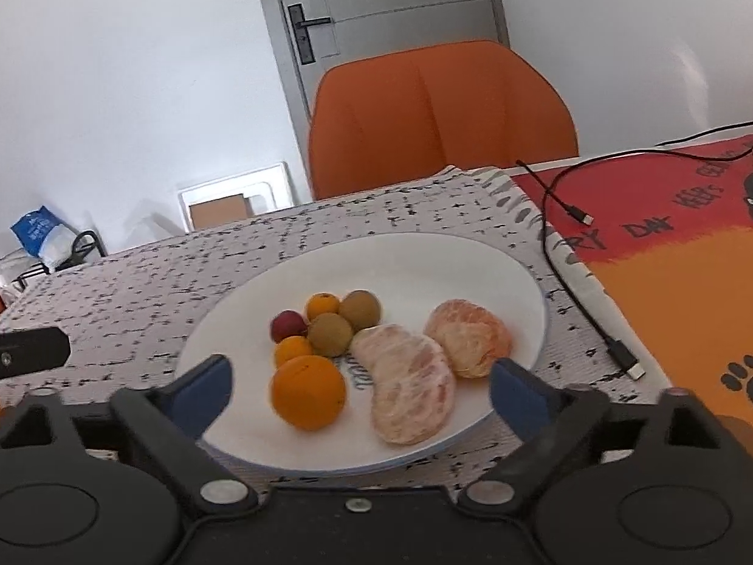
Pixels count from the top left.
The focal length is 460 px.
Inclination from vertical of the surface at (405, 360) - 70°
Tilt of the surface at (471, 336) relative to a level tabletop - 25°
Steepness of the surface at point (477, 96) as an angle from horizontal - 68°
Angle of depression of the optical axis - 30°
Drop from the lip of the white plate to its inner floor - 35 millimetres
